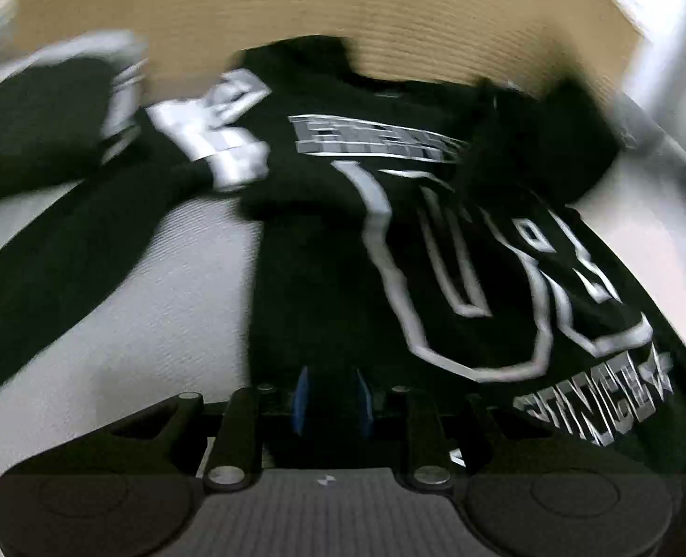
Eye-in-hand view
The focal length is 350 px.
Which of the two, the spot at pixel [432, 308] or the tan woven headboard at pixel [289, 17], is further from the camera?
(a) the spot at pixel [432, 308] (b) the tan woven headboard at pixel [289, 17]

b

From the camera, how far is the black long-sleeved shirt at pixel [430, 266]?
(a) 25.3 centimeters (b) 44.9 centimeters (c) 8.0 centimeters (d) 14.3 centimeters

a

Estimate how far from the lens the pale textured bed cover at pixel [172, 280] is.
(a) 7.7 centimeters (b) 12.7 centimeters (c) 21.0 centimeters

c

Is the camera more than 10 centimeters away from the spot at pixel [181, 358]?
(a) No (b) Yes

b

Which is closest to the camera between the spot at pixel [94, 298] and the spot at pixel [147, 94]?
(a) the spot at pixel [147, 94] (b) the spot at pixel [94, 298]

b

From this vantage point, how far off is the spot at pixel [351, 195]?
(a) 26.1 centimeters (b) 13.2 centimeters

a

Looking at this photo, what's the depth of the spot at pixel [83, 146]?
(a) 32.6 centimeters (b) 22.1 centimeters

b

